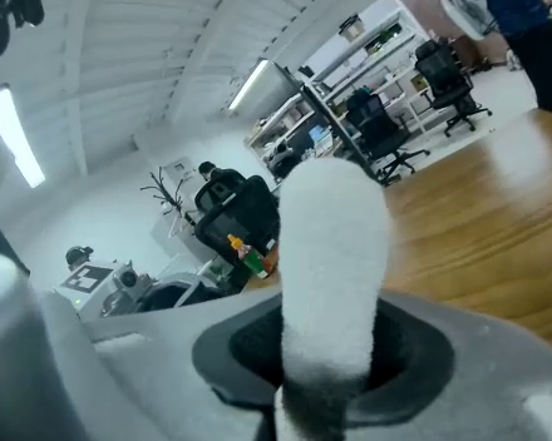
Pixel (482, 115) has a depth from the camera of 1.16 m.
Pixel (353, 49) is at a depth of 2.11 m.
Measured from the camera, the closer of pixel (276, 104) and pixel (304, 90) is pixel (304, 90).
Relative to the camera, pixel (266, 124) sits at a depth of 3.58 m.
Seen from the camera, of pixel (208, 122) and pixel (473, 135) the further one is pixel (208, 122).
